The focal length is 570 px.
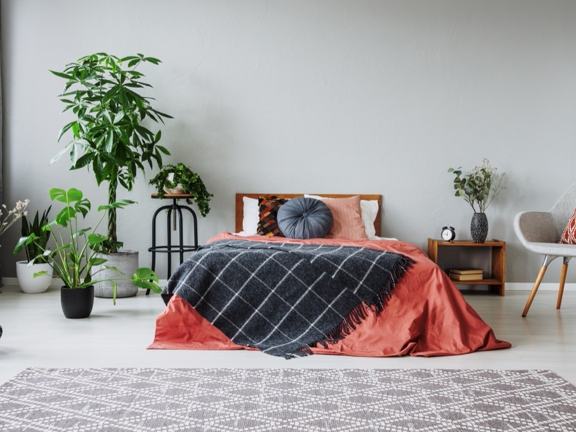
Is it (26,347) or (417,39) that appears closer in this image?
(26,347)

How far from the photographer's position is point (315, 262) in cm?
313

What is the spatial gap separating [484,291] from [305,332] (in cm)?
236

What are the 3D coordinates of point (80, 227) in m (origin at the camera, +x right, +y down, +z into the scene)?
(-1.81, 0.10, 4.94)

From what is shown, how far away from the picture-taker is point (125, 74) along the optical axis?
4.48 metres

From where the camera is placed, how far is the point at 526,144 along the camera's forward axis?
490 centimetres

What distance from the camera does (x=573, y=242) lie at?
3.93 metres

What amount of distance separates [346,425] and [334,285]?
1.15 m

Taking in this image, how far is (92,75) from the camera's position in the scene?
14.0 ft

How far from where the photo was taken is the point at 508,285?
491 cm

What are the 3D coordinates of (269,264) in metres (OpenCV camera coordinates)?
(-0.10, 0.27, 3.13)

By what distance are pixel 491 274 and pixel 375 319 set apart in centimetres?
224

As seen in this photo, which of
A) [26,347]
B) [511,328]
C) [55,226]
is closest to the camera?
[26,347]

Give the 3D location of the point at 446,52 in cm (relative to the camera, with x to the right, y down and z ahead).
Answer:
(137, -141, 488)

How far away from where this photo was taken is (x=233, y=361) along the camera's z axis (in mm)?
2785

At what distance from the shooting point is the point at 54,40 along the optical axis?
4866 millimetres

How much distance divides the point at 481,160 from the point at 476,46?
0.99 meters

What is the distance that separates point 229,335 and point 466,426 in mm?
1438

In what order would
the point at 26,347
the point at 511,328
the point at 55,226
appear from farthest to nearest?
the point at 55,226 > the point at 511,328 > the point at 26,347

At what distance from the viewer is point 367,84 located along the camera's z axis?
4883 millimetres

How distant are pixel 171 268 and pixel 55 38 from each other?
2234mm

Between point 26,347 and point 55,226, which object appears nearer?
point 26,347

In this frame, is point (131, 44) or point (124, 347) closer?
point (124, 347)
